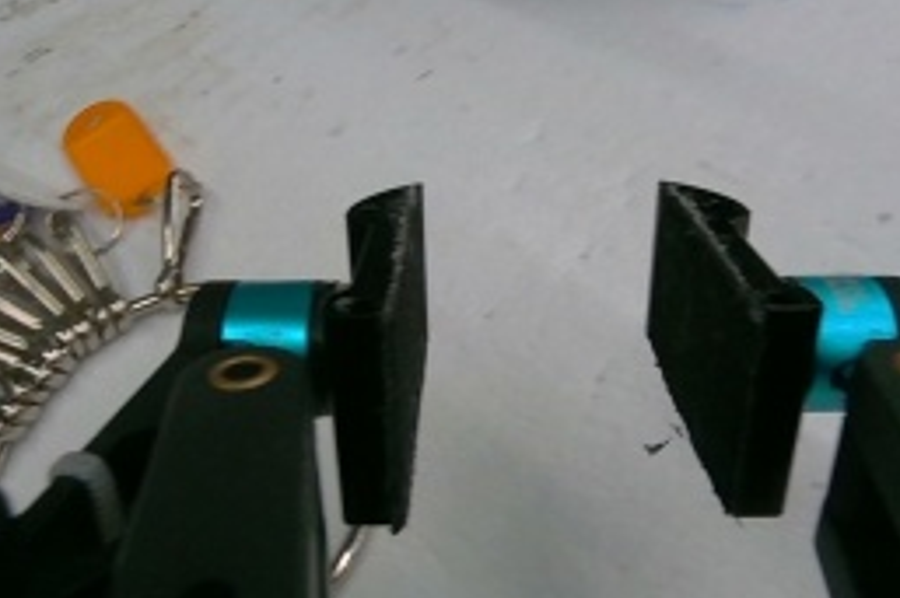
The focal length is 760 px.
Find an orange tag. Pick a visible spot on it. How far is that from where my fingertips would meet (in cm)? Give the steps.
Where the fingertips would meet: at (539, 347), depth ≈ 11.2 cm
Orange tag: at (117, 155), depth ≈ 20.3 cm
Ahead = object depth − fingertip depth = 20.3 − 11.2 = 9.1 cm
Right of the fingertips ≈ -10.6 cm
Down from the fingertips ≈ -4.5 cm
Distance = √(ahead² + right² + down²) = √(9.1² + (-10.6)² + (-4.5)²) = 14.7 cm
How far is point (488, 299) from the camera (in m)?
0.175
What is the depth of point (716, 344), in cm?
9.2
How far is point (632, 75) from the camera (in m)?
0.218
